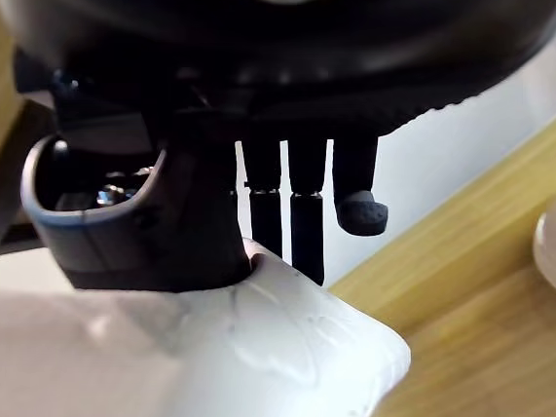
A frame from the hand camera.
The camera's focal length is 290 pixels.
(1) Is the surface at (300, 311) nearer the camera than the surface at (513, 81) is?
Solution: yep
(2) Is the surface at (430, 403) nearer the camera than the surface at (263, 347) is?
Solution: nope
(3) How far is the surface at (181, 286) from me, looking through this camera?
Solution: 0.07 m
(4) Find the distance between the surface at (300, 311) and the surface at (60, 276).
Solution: 0.06 m
